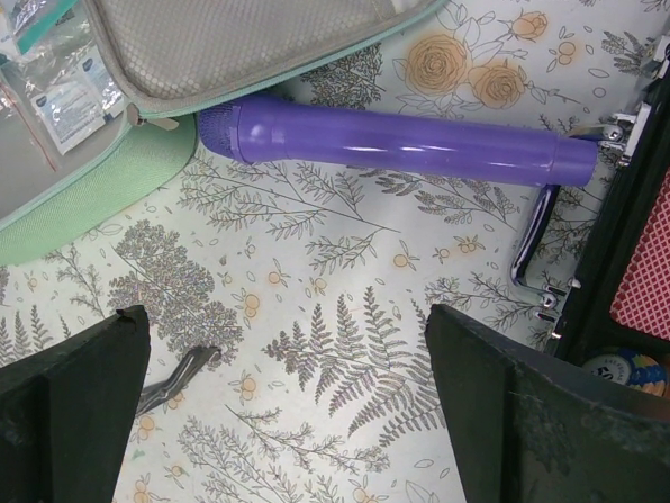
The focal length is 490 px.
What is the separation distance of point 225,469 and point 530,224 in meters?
0.269

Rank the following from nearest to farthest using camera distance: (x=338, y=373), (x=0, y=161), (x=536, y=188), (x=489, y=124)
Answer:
(x=489, y=124) < (x=536, y=188) < (x=338, y=373) < (x=0, y=161)

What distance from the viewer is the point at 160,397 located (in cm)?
36.1

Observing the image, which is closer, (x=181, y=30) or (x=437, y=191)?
(x=181, y=30)

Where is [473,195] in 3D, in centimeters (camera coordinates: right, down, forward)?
(8.6, -3.5, 31.3)

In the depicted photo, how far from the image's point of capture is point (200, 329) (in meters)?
0.355

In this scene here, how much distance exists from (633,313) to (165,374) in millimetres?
308

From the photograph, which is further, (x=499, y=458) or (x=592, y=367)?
(x=592, y=367)

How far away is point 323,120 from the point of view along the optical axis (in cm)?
29.4

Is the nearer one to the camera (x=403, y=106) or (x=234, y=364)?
(x=403, y=106)

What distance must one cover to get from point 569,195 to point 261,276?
202 millimetres

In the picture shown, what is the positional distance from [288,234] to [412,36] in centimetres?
15.3

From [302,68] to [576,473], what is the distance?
255mm

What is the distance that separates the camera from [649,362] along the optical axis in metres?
0.263

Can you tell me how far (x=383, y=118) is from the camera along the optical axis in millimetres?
289

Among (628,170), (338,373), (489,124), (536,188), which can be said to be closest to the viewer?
(628,170)

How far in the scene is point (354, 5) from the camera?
0.293 metres

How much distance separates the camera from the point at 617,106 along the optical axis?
0.295 m

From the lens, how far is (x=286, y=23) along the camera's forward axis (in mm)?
284

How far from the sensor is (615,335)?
0.273m

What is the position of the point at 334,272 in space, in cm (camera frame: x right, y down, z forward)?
(-0.1, 1.5, 33.3)

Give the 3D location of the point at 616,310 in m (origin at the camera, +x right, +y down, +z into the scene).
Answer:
(0.151, 0.032, 0.275)
